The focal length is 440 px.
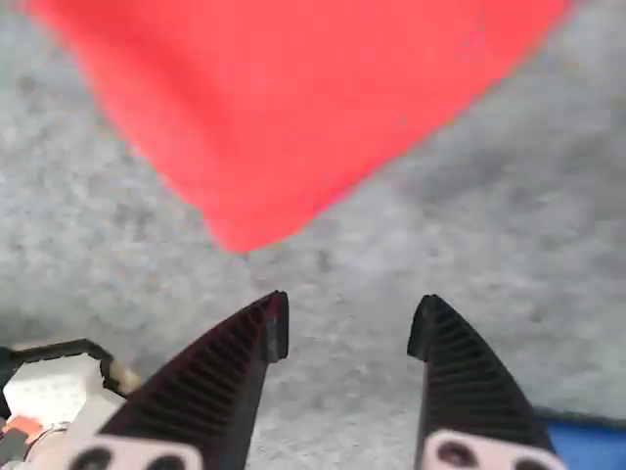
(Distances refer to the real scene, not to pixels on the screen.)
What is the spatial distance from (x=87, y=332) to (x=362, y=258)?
0.507 feet

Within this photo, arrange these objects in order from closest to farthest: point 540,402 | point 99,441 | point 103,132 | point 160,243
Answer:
point 99,441, point 103,132, point 160,243, point 540,402

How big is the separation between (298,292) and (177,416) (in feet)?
0.387

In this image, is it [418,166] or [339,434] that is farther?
[339,434]

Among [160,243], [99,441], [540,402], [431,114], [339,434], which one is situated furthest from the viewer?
[339,434]

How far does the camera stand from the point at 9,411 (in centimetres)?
26.0

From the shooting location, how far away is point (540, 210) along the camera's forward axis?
162 millimetres

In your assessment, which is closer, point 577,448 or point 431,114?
point 431,114

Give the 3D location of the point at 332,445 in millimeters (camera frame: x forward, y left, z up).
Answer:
(261, -6, -124)

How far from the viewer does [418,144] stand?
6.10 inches

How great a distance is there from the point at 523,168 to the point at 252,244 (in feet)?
0.356

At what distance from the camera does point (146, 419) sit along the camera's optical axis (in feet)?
0.267

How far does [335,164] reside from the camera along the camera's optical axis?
0.160 meters

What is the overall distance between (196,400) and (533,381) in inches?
7.04

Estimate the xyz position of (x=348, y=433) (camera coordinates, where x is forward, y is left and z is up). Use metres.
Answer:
(0.253, -0.015, -0.113)

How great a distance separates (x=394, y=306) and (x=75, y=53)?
0.157 m

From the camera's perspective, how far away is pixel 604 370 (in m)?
0.201

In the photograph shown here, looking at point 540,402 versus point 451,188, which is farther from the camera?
point 540,402

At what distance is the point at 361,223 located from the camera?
0.175m

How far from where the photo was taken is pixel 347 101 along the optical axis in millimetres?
148

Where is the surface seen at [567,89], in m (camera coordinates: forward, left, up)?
(0.139, -0.077, 0.046)

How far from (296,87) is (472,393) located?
0.356ft

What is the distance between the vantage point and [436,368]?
98 millimetres
